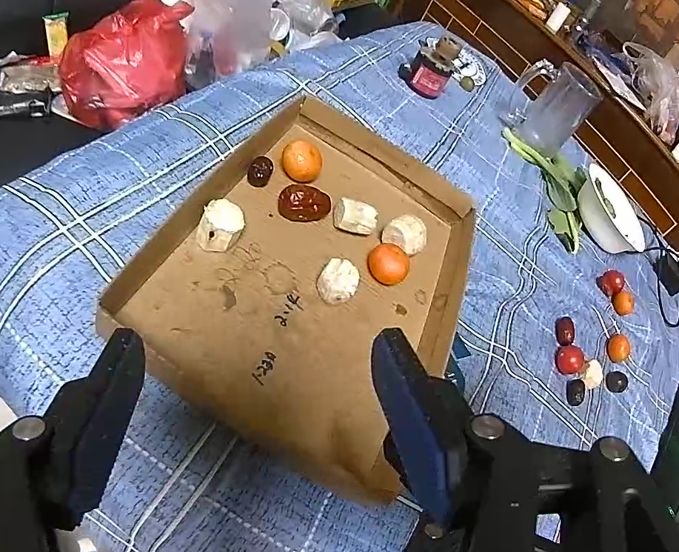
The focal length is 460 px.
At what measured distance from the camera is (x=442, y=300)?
1.240ft

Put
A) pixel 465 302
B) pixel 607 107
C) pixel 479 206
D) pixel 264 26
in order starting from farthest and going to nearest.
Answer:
pixel 607 107 > pixel 264 26 > pixel 479 206 > pixel 465 302

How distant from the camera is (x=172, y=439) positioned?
236mm

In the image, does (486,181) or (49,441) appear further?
(486,181)

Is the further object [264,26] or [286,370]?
[264,26]

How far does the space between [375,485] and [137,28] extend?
73.2 cm

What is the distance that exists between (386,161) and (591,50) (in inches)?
40.37

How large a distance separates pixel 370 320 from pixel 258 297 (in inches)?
3.52

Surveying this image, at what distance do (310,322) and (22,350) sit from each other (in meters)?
0.19

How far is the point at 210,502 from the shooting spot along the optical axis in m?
0.23

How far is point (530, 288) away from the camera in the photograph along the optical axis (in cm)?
46.6

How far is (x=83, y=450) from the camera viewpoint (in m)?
0.07

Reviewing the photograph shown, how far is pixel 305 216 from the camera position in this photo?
0.36 metres

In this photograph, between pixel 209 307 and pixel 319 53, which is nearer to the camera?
pixel 209 307

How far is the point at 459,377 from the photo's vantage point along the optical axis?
0.36 metres

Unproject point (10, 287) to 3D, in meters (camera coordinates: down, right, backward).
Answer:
(0.013, -0.198, -0.226)

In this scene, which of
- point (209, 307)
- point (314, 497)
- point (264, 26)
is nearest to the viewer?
point (314, 497)

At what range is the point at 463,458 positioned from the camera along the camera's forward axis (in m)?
0.07

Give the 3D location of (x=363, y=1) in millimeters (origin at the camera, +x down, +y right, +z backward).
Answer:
(-797, 98, -1167)

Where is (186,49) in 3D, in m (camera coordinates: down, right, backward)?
(-0.434, -0.284, -0.761)

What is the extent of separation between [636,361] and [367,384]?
420 millimetres

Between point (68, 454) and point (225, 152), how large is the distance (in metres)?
0.34

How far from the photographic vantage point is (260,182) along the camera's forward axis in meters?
0.36
